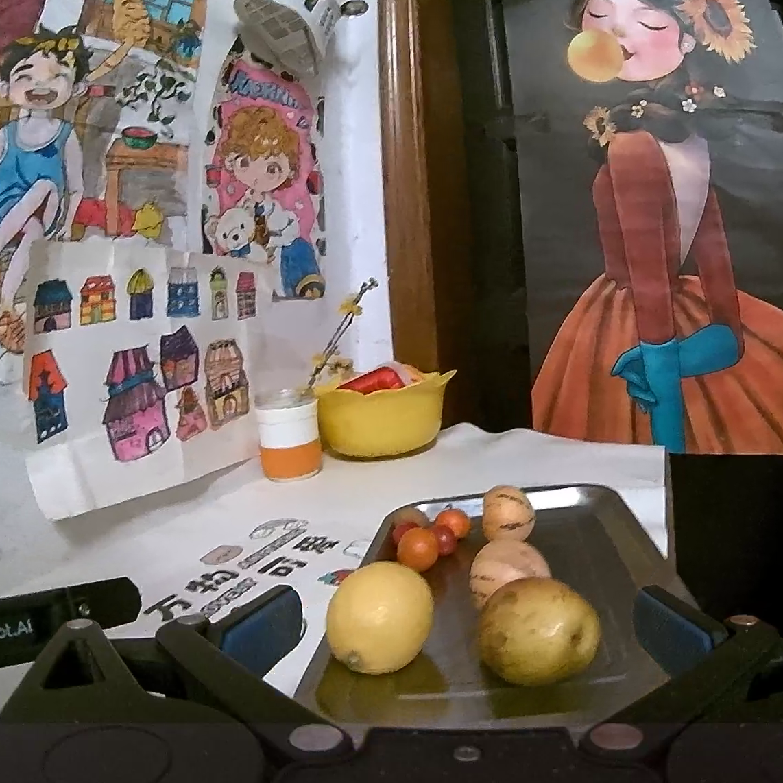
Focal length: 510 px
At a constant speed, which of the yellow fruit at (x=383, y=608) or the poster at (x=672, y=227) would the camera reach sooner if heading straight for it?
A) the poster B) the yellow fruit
B)
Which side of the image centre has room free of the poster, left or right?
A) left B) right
A)
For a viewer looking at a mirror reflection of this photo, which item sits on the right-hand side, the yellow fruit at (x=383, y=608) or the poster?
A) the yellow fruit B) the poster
A)
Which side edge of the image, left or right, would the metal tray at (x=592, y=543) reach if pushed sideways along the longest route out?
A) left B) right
A)
